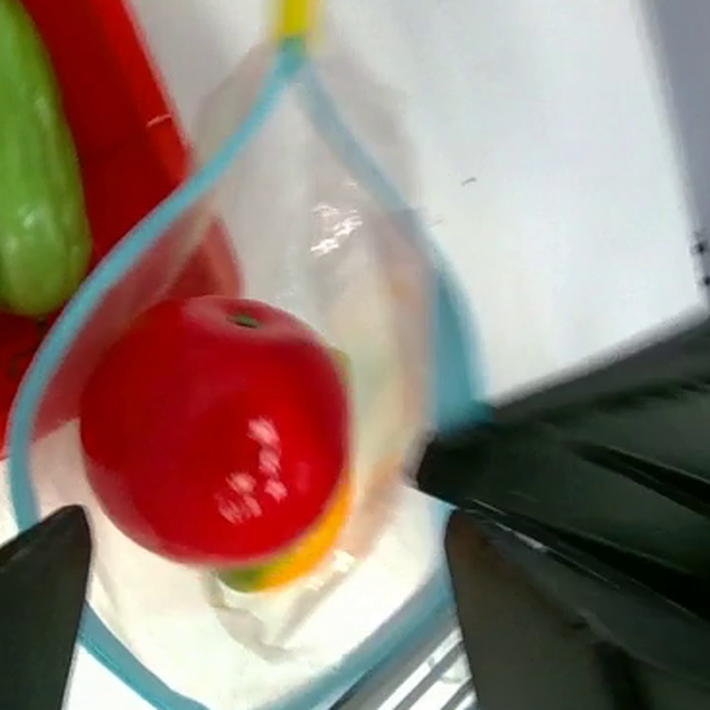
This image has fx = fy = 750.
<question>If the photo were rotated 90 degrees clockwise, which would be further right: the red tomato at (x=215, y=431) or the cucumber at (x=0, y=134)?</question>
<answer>The cucumber</answer>
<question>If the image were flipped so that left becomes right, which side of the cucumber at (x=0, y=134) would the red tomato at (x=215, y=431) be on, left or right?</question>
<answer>Left</answer>
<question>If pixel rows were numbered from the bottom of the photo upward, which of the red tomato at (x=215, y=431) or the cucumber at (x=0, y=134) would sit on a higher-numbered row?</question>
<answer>The cucumber</answer>
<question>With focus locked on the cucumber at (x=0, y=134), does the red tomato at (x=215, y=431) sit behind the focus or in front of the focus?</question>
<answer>In front of the focus</answer>
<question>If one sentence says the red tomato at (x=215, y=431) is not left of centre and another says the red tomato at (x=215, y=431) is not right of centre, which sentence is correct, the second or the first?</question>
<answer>The second</answer>
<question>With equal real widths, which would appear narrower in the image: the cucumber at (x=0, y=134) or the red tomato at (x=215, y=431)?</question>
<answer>The cucumber</answer>
